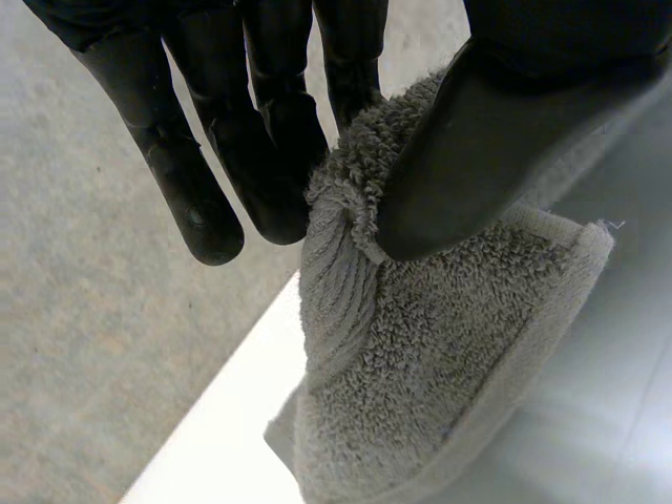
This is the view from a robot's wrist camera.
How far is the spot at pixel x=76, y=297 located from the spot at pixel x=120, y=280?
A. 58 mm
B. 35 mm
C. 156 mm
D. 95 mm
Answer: A.
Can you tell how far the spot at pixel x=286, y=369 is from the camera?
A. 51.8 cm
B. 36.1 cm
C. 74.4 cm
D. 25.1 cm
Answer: A.
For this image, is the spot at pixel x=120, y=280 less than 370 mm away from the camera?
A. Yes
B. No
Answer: B.
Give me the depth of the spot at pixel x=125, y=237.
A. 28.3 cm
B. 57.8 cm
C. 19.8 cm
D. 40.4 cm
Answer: B.
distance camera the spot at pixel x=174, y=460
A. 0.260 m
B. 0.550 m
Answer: B.
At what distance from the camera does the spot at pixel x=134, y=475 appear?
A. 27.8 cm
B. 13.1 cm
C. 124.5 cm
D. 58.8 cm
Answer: D.
